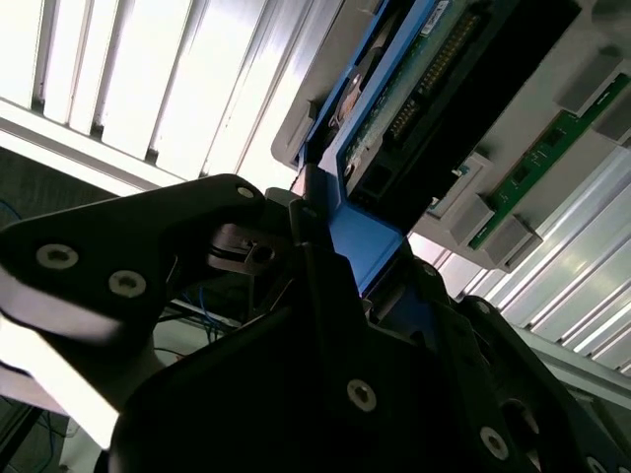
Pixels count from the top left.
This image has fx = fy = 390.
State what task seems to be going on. handling an electronic component
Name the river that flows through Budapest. The Danube flows through Budapest.
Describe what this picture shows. A black robotic gripper holds a blue-framed electronic component near a green circuit board, with ridged metallic panels behind.
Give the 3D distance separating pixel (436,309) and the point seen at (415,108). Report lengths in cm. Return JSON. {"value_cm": 5.4}
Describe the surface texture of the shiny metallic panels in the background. ridged, with parallel grooves
